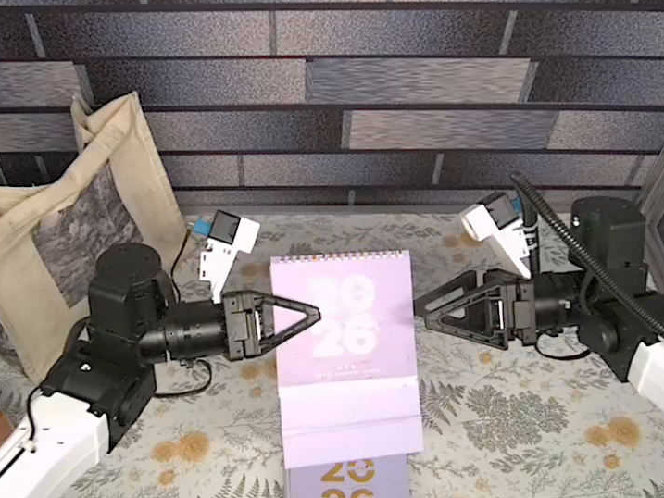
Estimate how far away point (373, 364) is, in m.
0.690
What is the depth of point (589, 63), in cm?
105.5
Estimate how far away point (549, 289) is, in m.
0.665
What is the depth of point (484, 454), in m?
0.940
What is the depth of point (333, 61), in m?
1.043
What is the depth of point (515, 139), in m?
1.169
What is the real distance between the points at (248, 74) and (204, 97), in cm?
8.6
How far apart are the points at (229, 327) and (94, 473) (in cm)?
42.3
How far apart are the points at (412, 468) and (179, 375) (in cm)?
37.0
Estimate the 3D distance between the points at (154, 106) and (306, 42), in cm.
27.5
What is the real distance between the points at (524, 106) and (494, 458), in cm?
57.5
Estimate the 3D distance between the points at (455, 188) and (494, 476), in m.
0.550
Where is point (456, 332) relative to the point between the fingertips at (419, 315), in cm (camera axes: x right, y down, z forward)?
2.9, 1.5, -3.5
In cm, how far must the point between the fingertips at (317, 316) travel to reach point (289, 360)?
5.5
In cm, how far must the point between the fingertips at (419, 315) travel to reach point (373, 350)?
6.0
